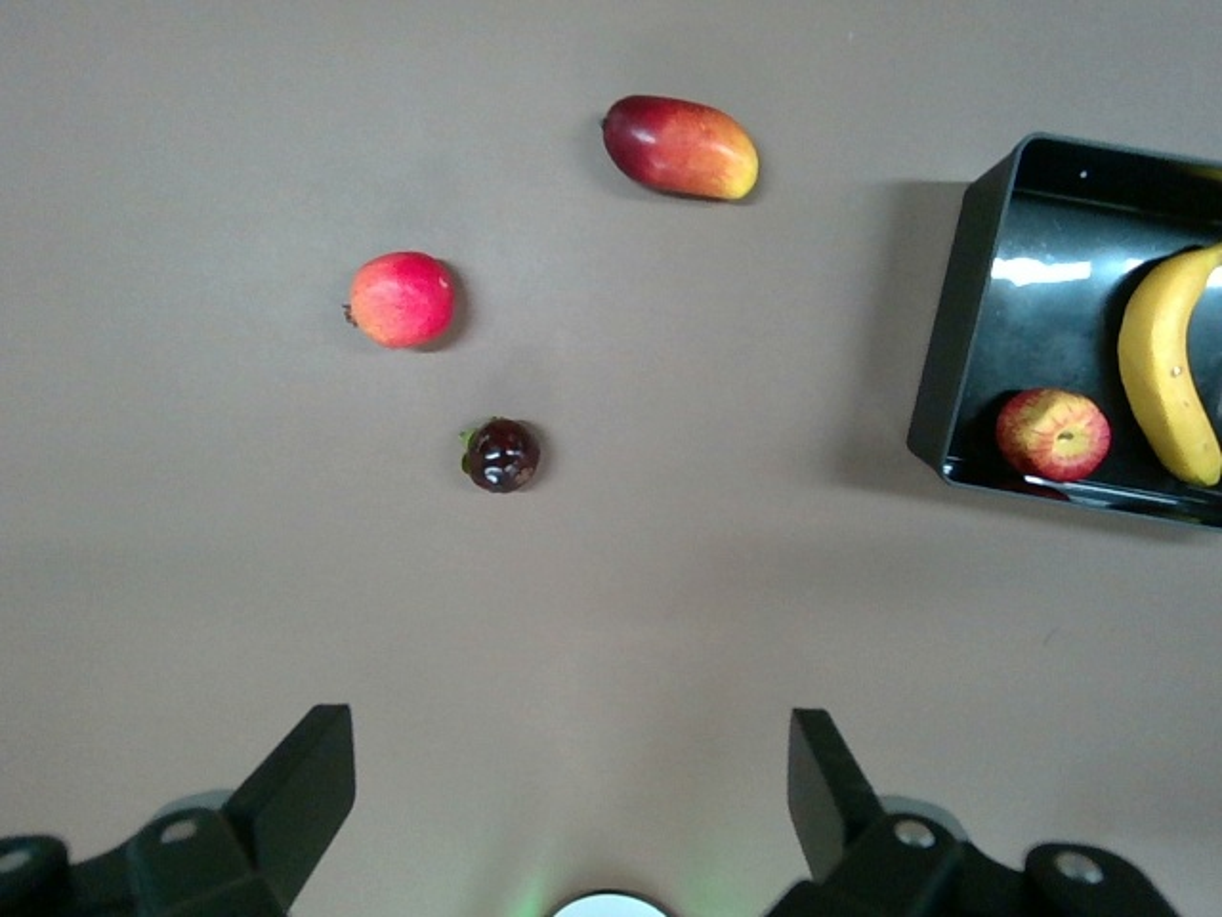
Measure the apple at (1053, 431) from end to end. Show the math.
Real size ≈ 6.9 cm
Endpoints: (1053, 388), (1053, 480)
Size in pixels = 480 − 388 = 92 px
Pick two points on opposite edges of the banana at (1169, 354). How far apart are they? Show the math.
Real size ≈ 16.6 cm
Endpoints: (1169, 258), (1169, 470)
Size in pixels = 470 − 258 = 212 px
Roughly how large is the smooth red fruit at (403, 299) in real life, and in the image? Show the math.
Real size ≈ 7.7 cm
Endpoints: (350, 299), (453, 299)
Size in pixels = 453 − 350 = 103 px
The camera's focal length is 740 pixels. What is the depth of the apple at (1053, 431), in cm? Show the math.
Depth = focal length × real size ÷ size in pixels = 740 × 6.9 ÷ 92 = 55.5 cm
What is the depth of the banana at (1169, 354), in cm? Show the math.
Depth = focal length × real size ÷ size in pixels = 740 × 16.6 ÷ 212 = 57.9 cm
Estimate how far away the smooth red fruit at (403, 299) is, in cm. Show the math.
Depth = focal length × real size ÷ size in pixels = 740 × 7.7 ÷ 103 = 55.3 cm
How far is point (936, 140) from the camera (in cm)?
58.1
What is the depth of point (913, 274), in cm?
60.0
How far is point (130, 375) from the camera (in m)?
0.649
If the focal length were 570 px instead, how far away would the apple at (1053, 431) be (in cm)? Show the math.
Depth = focal length × real size ÷ size in pixels = 570 × 6.9 ÷ 92 = 42.8 cm
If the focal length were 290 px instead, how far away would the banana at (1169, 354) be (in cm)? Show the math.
Depth = focal length × real size ÷ size in pixels = 290 × 16.6 ÷ 212 = 22.7 cm
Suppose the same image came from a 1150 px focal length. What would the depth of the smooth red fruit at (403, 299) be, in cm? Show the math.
Depth = focal length × real size ÷ size in pixels = 1150 × 7.7 ÷ 103 = 86.0 cm
